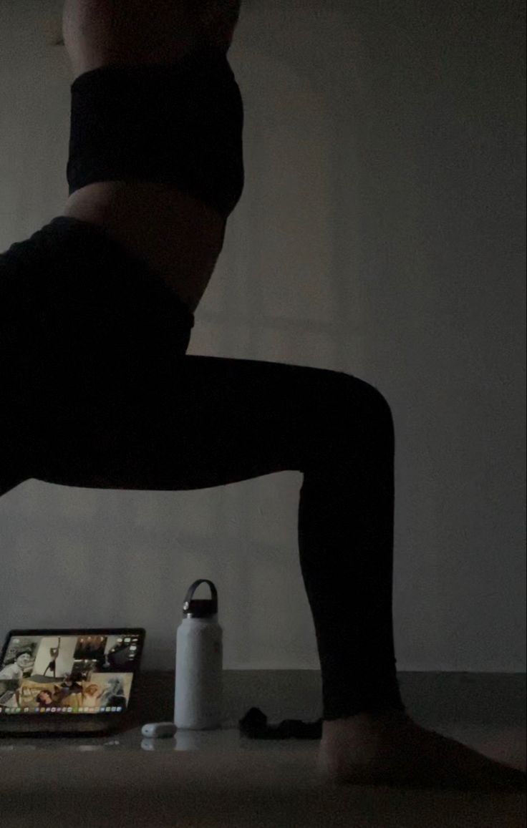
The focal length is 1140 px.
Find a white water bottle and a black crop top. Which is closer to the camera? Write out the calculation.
White water bottle: at (199, 665), depth ~ 216.7 cm
Black crop top: at (162, 127), depth ~ 146.0 cm
Comparison: 146.0 < 216.7
Closer to the camera: black crop top
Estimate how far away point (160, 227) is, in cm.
144.4
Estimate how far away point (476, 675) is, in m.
2.212
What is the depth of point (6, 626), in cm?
231.6
